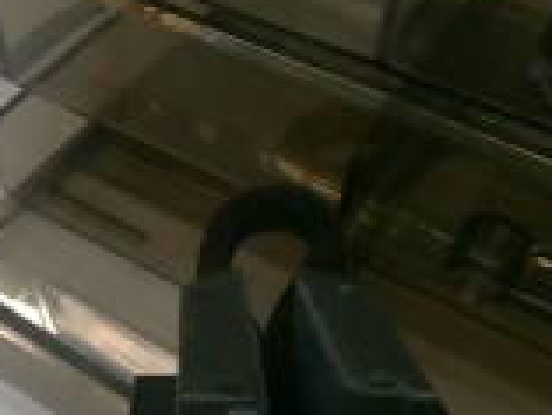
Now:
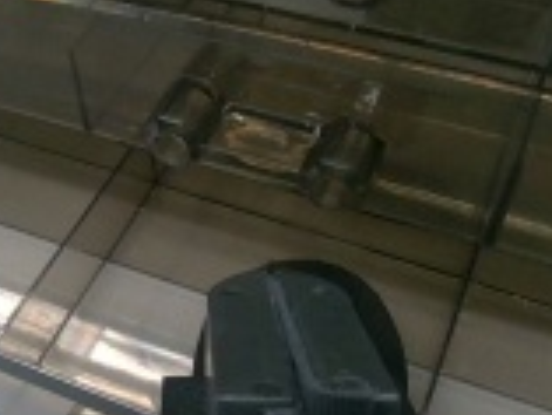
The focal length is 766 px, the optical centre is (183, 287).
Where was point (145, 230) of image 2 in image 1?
hidden
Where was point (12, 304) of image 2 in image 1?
hidden
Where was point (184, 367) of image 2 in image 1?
out of view
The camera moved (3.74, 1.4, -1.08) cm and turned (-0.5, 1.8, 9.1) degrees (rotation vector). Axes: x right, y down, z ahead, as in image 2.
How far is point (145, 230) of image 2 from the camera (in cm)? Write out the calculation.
Same point in image 1: hidden, so can't triangulate
Depth by eye: about 17.1 cm
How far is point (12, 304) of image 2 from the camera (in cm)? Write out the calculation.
Same point in image 1: hidden, so can't triangulate
Depth by eye: about 16.3 cm
